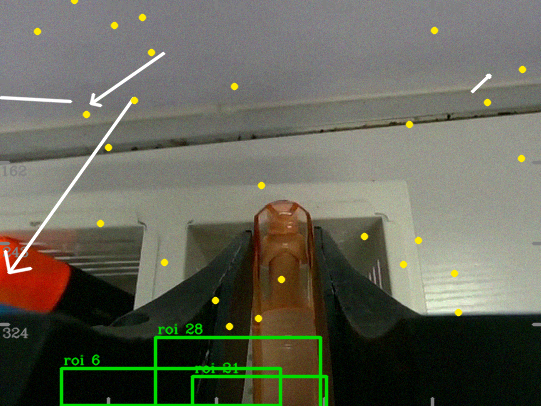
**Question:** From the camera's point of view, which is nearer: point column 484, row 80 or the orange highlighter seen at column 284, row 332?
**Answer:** The orange highlighter seen at column 284, row 332

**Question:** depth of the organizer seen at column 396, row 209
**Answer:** About 0.155 m

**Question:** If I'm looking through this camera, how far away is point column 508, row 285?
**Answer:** About 0.264 m

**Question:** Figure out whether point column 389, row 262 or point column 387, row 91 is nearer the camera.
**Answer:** Point column 389, row 262

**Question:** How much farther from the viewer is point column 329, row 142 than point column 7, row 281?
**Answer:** About 0.154 m

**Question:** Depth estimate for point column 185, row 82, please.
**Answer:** About 0.328 m

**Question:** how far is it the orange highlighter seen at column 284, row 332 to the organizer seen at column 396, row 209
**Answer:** About 0.061 m

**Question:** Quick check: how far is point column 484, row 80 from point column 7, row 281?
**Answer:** About 0.359 m

